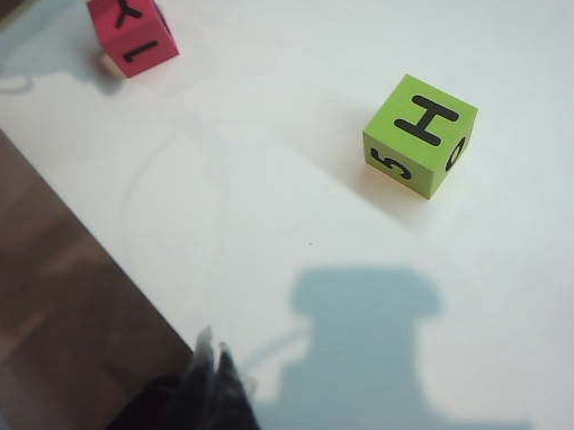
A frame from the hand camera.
Q: How far left/right must the TCP travel to sit in line with the pinkish-red block at (129, 25)? [mm] Use a full sentence.
A: I need to move sideways to line up with the pinkish-red block at (129, 25), and the move is 103 millimetres to the left.
Q: From the wrist camera, does the green block at (418, 134) show up left or right of the gripper? Use a full sentence.
A: For alignment with the green block at (418, 134), the direction of travel is right.
Q: how much further forward from the gripper tips to the pinkish-red block at (129, 25)
[mm] Use a full sentence.
A: In the pointing direction, the distance still to close between the jaws and the pinkish-red block at (129, 25) is 339 millimetres.
Q: What is the remaining forward travel for the fingers to reach the green block at (418, 134)? [mm] Use a full sentence.
A: Counting only the direction the gripper points, the green block at (418, 134) is ahead of the jaw tips by 221 millimetres.
